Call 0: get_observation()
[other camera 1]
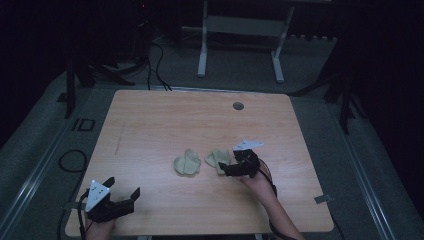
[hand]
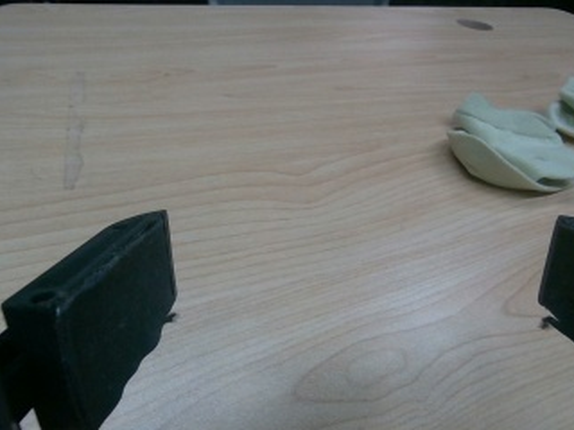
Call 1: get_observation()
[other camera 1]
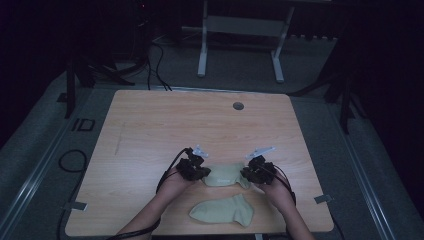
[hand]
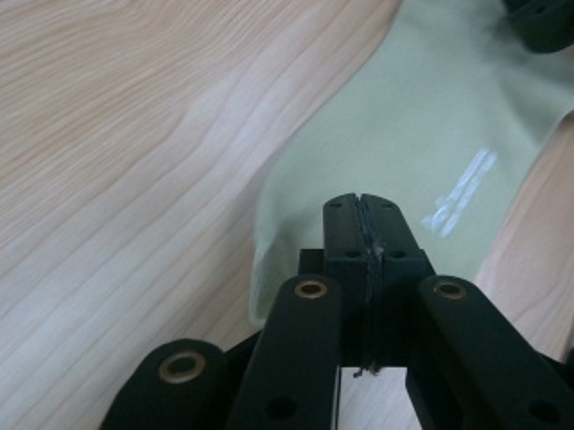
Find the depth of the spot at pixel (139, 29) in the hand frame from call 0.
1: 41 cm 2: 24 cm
1
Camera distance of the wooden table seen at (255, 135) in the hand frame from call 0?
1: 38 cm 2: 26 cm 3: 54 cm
2
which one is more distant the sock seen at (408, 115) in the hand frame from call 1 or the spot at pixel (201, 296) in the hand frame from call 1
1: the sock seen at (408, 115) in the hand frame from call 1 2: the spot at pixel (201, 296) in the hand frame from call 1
1
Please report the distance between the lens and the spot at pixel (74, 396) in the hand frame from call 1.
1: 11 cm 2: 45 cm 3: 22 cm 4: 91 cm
1
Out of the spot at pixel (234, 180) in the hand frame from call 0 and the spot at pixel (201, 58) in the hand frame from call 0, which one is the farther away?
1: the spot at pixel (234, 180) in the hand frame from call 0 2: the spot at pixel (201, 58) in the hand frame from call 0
2
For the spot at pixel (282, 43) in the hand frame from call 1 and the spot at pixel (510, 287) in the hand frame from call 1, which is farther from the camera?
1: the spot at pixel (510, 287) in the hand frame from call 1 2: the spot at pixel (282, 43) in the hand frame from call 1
2
